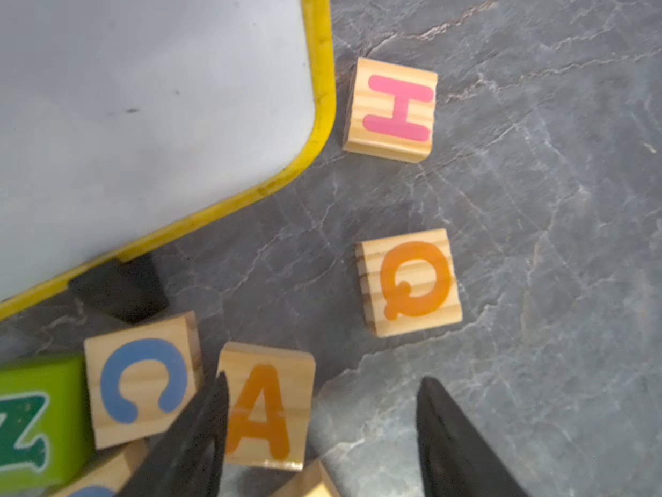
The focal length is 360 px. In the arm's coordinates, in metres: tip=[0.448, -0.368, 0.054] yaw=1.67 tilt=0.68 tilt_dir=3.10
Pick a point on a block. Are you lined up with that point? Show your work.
Block: pixel (268, 415)
Going straight down, the gripper lands at: (305, 383)
Offset right in the picture ≈ -0.011 m
Offset up in the picture ≈ -0.009 m
Picture right, in the arm's axes = (cos(yaw), sin(yaw)) = (cos(1.67), sin(1.67)) = (-0.099, 0.995)
Picture up, in the arm's axes = (-sin(yaw), cos(yaw)) = (-0.995, -0.099)
Move = offset right × picture right + offset up × picture up = -0.011 × (-0.099, 0.995) + (-0.009) × (-0.995, -0.099) = (0.010, -0.010) m
Goal = tip + move = (0.448, -0.368) + (0.010, -0.010) = (0.458, -0.378) m
Distance to move = √(0.010² + (-0.010)²) = 0.014 m
Lined up (within 0.02 m)? 0.014 < 0.02, so yes
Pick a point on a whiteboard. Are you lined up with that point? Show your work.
Whiteboard: pixel (43, 75)
Going straight down, the gripper lands at: (305, 383)
Offset right in the picture ≈ -0.053 m
Offset up in the picture ≈ 0.063 m
Picture right, in the arm's axes = (cos(yaw), sin(yaw)) = (cos(1.67), sin(1.67)) = (-0.099, 0.995)
Picture up, in the arm's axes = (-sin(yaw), cos(yaw)) = (-0.995, -0.099)
Move = offset right × picture right + offset up × picture up = -0.053 × (-0.099, 0.995) + 0.063 × (-0.995, -0.099) = (-0.057, -0.059) m
Goal = tip + move = (0.448, -0.368) + (-0.057, -0.059) = (0.391, -0.427) m
Distance to move = √((-0.057)² + (-0.059)²) = 0.082 m
Lined up (within 0.02 m)? 0.082 ≥ 0.02, so no
